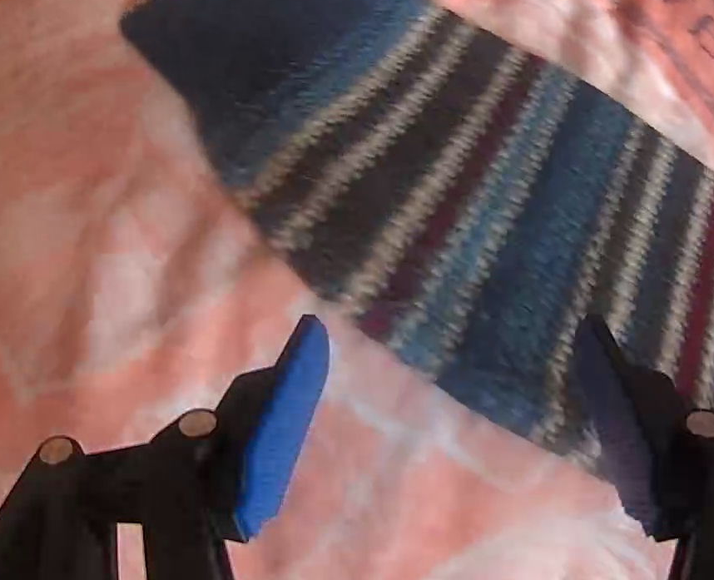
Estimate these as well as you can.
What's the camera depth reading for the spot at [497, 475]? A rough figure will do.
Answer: 6 inches
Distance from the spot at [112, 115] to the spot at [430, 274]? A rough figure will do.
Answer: 5 inches
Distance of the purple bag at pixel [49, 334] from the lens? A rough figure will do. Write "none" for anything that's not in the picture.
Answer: none
